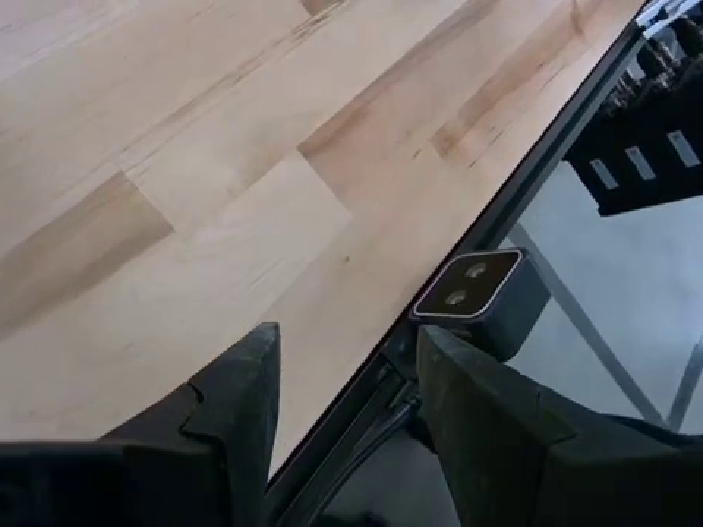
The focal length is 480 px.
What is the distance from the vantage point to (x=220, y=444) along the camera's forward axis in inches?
2.44

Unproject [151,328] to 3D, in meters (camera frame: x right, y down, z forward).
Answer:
(-0.078, 0.025, 0.178)

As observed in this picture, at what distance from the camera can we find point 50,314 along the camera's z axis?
0.16 m

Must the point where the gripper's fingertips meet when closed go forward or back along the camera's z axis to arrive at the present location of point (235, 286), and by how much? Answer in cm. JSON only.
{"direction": "forward", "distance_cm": 8.8}

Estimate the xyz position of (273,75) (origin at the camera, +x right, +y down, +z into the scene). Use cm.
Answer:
(-3.8, -8.9, 22.2)

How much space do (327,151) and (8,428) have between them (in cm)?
17.2

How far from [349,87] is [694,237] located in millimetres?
2309

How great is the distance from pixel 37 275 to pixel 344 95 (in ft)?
0.54

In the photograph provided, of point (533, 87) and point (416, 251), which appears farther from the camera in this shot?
point (533, 87)

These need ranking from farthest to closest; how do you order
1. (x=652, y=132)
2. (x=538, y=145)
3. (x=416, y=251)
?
(x=652, y=132), (x=538, y=145), (x=416, y=251)

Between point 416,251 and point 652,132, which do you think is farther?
point 652,132

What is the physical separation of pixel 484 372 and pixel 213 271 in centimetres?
13.8

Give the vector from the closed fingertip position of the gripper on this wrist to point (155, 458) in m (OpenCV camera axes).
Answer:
(-0.020, -0.001, -0.066)

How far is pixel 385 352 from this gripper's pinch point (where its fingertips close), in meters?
0.12

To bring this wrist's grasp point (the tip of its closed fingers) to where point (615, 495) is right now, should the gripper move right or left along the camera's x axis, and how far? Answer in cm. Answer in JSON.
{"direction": "right", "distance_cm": 2.7}

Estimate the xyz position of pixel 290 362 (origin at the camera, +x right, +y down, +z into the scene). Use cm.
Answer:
(-2.7, 4.3, 20.6)

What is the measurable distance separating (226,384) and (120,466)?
0.04m

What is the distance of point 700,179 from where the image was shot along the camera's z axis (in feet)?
1.75

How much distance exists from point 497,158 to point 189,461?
0.28 m

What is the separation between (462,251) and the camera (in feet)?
0.87

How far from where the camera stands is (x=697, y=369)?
1.93 meters

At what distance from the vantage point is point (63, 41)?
0.577 ft

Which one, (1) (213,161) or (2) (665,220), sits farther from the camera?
(2) (665,220)

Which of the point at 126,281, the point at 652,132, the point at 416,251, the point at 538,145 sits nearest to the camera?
the point at 126,281

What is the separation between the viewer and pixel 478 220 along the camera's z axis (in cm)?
27.8

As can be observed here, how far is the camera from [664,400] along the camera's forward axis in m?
1.78

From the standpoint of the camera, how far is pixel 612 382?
5.420 ft
